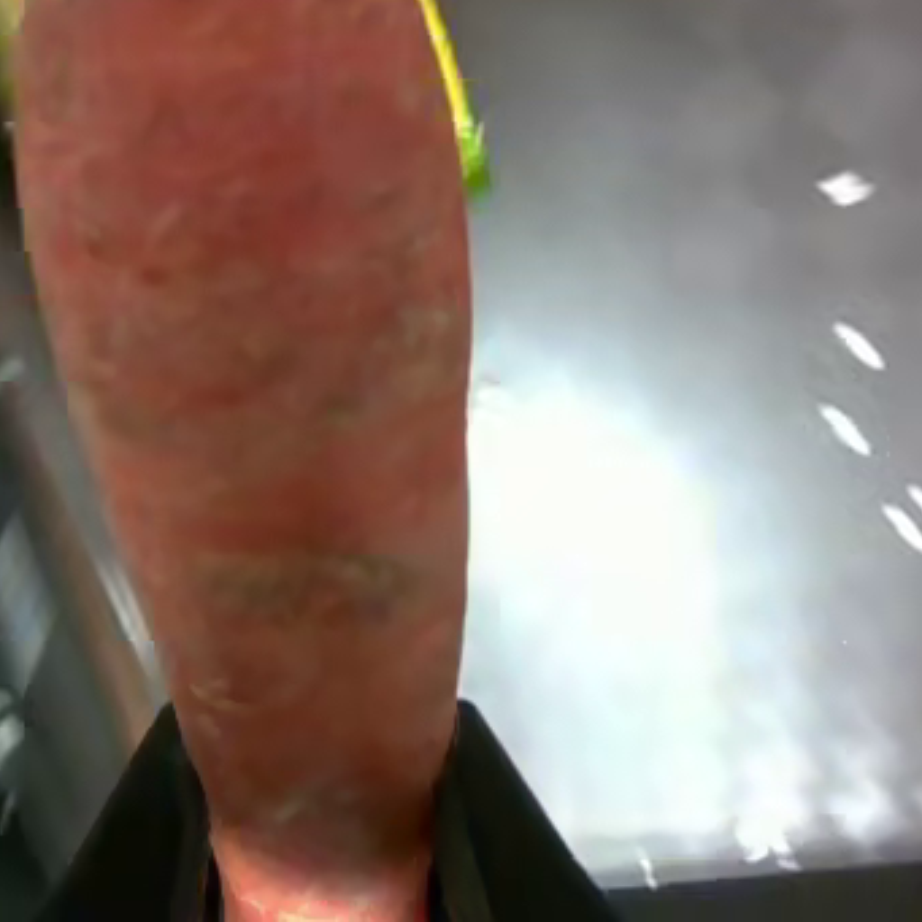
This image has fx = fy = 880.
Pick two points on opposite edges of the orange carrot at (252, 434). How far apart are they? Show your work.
True size ~ 2.8 cm
Endpoints: (88, 441), (466, 426)
Size in the image = sqrt((466 - 88)**2 + (441 - 426)**2) = 378 px
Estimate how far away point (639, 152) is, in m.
0.121
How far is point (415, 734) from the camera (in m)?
0.073
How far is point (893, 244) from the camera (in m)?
0.125
